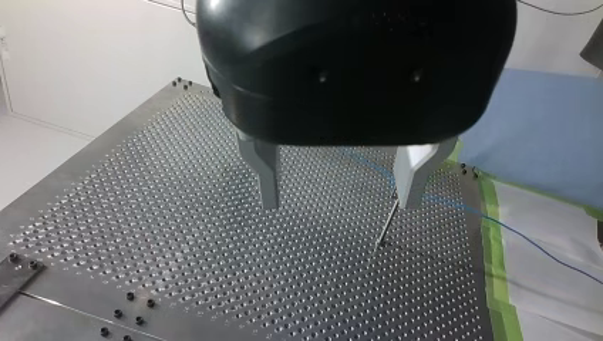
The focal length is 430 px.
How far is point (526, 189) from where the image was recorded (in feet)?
3.615

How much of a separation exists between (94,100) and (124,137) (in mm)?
1121

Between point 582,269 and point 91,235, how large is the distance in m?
0.932

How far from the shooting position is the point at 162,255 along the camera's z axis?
66.7cm

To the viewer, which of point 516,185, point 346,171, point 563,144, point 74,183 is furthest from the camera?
point 563,144

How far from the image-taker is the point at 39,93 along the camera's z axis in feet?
6.197

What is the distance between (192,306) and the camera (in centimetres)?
60.5

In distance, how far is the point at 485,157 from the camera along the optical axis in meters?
1.275

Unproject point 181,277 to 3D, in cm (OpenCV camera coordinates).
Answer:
(-18.5, 13.9, 64.1)

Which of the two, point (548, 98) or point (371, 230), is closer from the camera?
point (371, 230)

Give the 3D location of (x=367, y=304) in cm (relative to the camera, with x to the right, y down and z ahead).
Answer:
(9.6, 19.0, 67.9)

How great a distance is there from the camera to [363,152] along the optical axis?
1059 millimetres

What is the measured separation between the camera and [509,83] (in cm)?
140.3

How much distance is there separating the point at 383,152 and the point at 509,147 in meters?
0.459

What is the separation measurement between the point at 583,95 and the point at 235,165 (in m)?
1.131

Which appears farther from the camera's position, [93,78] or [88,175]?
[93,78]

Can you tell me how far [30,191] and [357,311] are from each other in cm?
56.4

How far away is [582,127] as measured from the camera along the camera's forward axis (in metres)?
1.295

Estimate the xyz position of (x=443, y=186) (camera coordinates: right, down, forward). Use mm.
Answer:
(321, 7, 1016)

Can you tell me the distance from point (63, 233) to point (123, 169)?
185mm

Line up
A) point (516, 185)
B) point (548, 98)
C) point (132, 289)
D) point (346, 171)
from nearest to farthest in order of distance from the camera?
point (132, 289)
point (346, 171)
point (516, 185)
point (548, 98)

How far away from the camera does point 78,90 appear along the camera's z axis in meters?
1.835

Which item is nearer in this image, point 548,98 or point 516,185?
point 516,185
